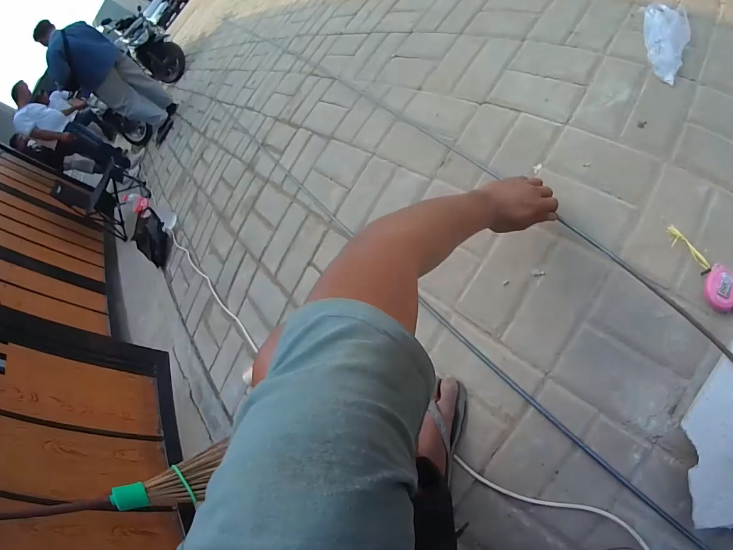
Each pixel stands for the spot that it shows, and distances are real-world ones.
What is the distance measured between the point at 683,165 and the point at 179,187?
2427mm

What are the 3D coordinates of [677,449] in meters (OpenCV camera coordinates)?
(0.445, 0.268, 0.389)

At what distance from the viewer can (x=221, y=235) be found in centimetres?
145.1

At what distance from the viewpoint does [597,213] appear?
0.578m

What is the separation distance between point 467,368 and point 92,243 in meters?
2.968

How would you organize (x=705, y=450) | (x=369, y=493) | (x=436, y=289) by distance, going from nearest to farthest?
(x=369, y=493)
(x=705, y=450)
(x=436, y=289)

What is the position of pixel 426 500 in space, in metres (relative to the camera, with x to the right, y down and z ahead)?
(0.055, 0.242, 0.362)

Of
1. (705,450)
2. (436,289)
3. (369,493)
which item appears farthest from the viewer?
(436,289)

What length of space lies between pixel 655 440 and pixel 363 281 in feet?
1.667

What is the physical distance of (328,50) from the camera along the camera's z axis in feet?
4.661

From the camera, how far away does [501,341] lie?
0.629 meters

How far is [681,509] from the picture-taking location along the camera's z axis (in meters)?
0.350

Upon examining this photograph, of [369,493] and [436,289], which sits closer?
[369,493]

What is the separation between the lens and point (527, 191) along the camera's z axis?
524mm

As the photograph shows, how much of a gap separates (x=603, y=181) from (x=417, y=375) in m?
0.559

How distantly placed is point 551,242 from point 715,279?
29.2 centimetres

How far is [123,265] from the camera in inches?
95.41

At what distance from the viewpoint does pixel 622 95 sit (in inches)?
22.75

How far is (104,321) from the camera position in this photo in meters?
1.711

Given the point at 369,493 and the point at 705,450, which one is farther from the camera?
the point at 705,450

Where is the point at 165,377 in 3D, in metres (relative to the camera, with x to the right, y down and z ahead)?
(-0.708, 0.344, 1.178)

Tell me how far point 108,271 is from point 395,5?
263.9cm
